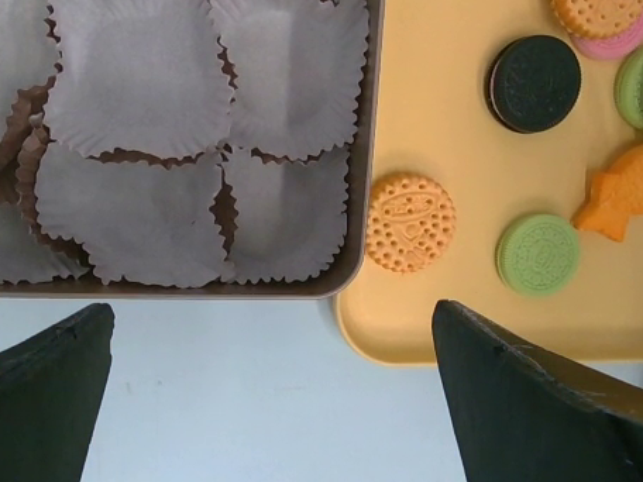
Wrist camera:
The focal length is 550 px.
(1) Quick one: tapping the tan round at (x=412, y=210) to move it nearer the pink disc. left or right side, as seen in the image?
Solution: left
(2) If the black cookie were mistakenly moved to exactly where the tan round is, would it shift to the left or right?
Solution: left
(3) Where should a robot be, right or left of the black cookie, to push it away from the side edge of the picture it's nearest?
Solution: right
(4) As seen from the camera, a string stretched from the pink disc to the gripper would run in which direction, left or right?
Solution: left
